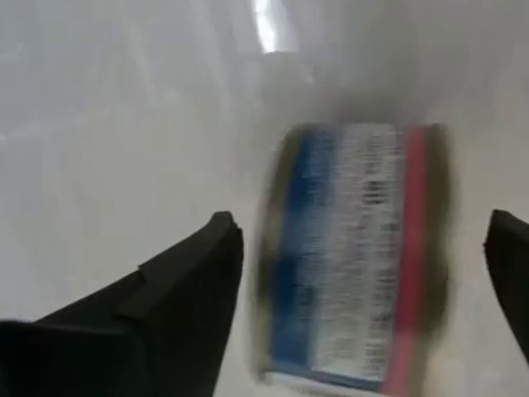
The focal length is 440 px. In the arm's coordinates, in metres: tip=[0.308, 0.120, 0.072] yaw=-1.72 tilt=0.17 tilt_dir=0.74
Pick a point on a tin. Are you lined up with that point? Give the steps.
Tin: at (351, 257)
Going straight down, the gripper lands at: (363, 236)
Offset right in the image ~ -0.002 m
Offset up in the image ~ -0.003 m
Image right, in the arm's axes = (cos(yaw), sin(yaw)) = (cos(-1.72), sin(-1.72)) = (-0.149, -0.989)
Image up, in the arm's axes = (-sin(yaw), cos(yaw)) = (0.989, -0.149)
Move = offset right * image right + offset up * image up = -0.002 * (-0.149, -0.989) + (-0.003) * (0.989, -0.149) = (-0.003, 0.002) m
Goal = tip + move = (0.308, 0.120) + (-0.003, 0.002) = (0.305, 0.122) m
Distance to move = sqrt((-0.003)**2 + 0.002**2) = 0.004 m
Lined up (within 0.02 m)? 0.004 < 0.02, so yes
